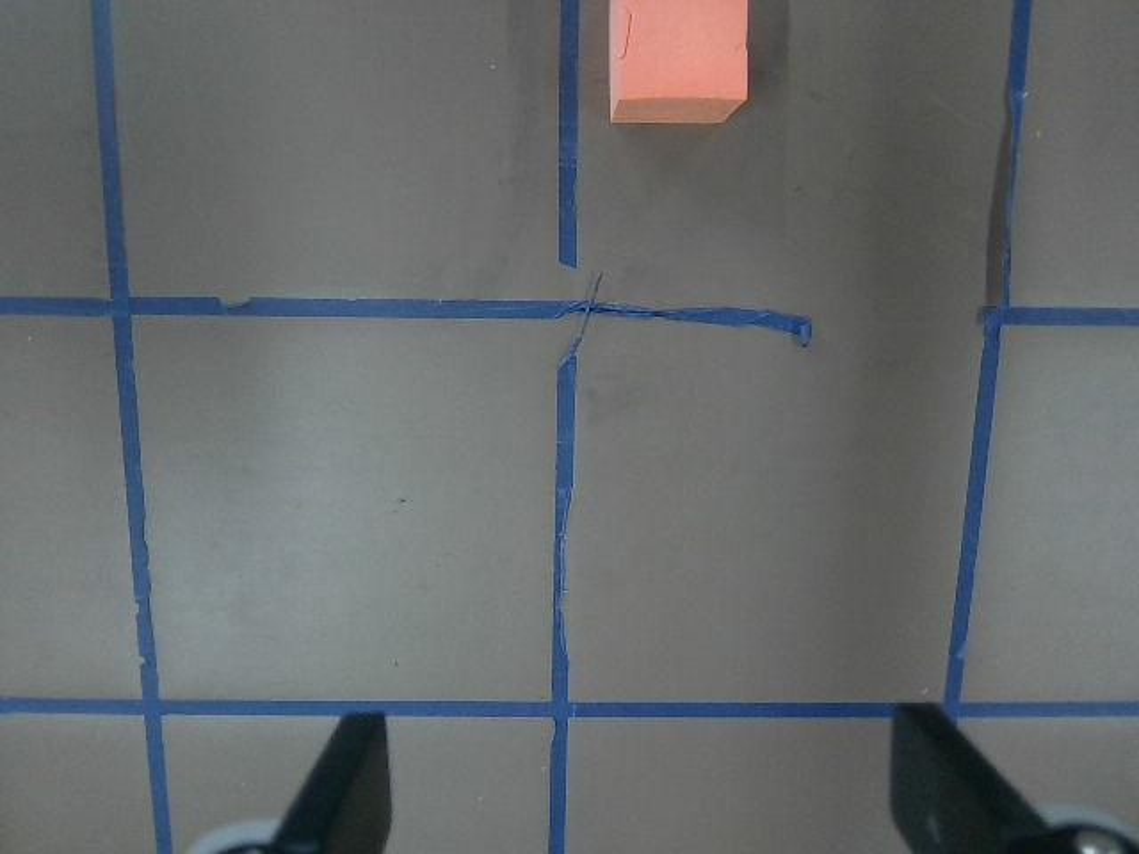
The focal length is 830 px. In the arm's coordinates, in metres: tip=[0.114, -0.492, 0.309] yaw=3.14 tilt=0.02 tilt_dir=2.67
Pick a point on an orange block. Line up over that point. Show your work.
Orange block: pixel (678, 52)
Going straight down, the gripper lands at: (586, 468)
Offset right in the picture ~ 0.045 m
Offset up in the picture ~ 0.202 m
Picture right, in the arm's axes = (cos(yaw), sin(yaw)) = (cos(3.14), sin(3.14)) = (-1.000, 0.002)
Picture up, in the arm's axes = (-sin(yaw), cos(yaw)) = (-0.002, -1.000)
Move = offset right * picture right + offset up * picture up = 0.045 * (-1.000, 0.002) + 0.202 * (-0.002, -1.000) = (-0.045, -0.202) m
Goal = tip + move = (0.114, -0.492) + (-0.045, -0.202) = (0.069, -0.694) m
Length of the move = sqrt((-0.045)**2 + (-0.202)**2) = 0.207 m
Lined up before the move (within 0.02 m)? 0.207 >= 0.02, so no
